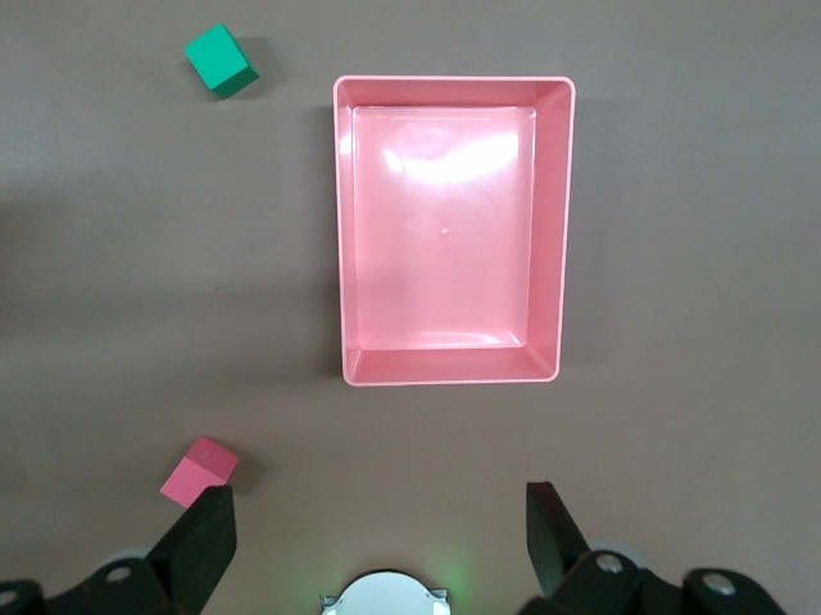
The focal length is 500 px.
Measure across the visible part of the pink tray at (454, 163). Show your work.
Real span ≈ 32.5 cm
Edges: (454, 77), (454, 382)
Span in pixels = 382 − 77 = 305 px
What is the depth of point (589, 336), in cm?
65.4
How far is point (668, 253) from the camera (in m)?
0.633
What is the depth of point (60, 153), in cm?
57.3
